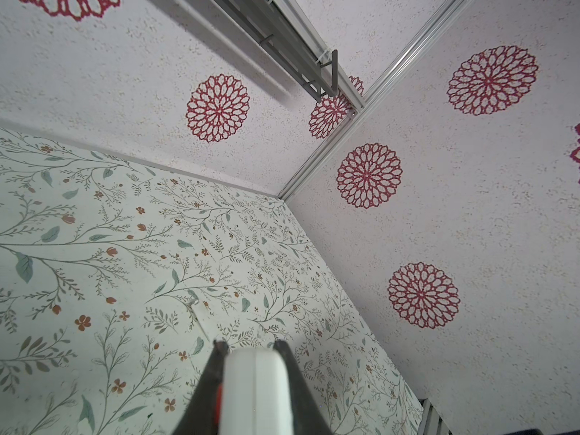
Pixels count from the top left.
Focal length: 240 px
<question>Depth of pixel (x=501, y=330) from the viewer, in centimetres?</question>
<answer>roughly 68.5 cm</answer>
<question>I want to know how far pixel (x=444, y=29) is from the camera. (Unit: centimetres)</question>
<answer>roughly 79.2 cm</answer>
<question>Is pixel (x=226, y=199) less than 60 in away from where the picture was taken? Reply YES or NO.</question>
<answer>YES</answer>
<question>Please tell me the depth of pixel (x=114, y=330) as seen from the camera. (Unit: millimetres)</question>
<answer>roughly 272 mm</answer>
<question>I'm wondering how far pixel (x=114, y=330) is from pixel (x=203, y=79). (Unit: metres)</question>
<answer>roughly 0.485 m</answer>
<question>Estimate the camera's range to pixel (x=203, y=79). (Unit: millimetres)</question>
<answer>roughly 516 mm</answer>
